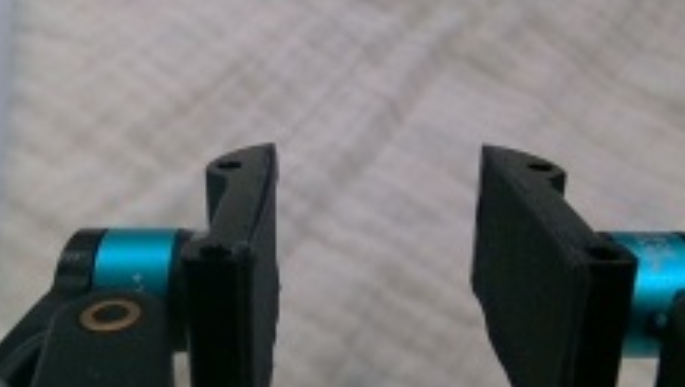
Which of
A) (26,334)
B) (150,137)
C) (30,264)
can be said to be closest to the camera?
(26,334)

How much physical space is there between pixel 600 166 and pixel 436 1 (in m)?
0.068

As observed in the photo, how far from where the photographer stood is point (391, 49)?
0.190 m

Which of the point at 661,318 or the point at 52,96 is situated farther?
the point at 52,96

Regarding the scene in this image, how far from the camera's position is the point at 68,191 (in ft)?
0.504

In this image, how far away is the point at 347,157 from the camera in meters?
0.168

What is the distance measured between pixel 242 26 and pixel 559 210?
126 mm

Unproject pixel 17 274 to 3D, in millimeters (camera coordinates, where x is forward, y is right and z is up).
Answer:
(141, -68, -17)

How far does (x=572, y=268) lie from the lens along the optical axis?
7.4 cm

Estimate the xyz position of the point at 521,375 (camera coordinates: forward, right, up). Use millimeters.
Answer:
(86, 22, -22)

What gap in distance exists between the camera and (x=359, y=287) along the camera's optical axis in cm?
15.0

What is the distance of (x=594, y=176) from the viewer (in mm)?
174

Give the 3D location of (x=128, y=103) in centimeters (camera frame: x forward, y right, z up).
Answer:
(16.9, -5.4, 2.3)

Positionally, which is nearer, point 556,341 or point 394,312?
point 556,341

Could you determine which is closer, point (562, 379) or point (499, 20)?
point (562, 379)

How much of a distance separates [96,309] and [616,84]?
164 millimetres

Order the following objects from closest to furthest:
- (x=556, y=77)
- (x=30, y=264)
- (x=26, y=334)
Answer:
(x=26, y=334) < (x=30, y=264) < (x=556, y=77)

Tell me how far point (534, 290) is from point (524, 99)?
111mm

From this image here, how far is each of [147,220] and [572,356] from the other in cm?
10.1

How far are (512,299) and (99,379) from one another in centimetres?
5.2

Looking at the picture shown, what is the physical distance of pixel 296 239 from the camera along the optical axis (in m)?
0.154

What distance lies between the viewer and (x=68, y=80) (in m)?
0.170

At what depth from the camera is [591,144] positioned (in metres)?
0.180
